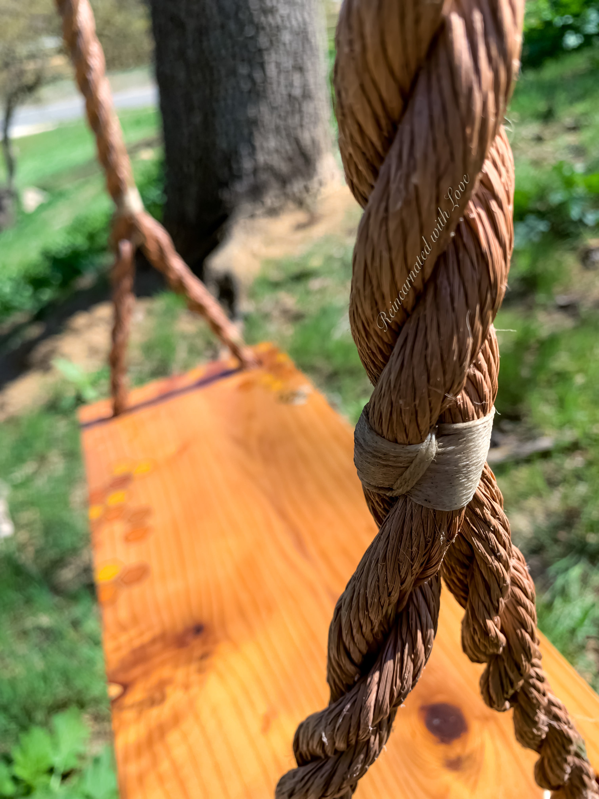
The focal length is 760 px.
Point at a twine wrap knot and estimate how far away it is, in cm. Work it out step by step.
Location: (426, 463)
Edge pixels: (354, 463), (485, 459)
Span in pixels = sqrt((485 - 354)^2 + (463 - 459)^2) = 131 px
Real span: about 3.5 cm
Distance = focal length * real span / span in pixels = 760 * 3.5 / 131 = 20.3 cm
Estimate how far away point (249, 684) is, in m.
0.277
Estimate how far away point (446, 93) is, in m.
0.186
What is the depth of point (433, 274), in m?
0.194
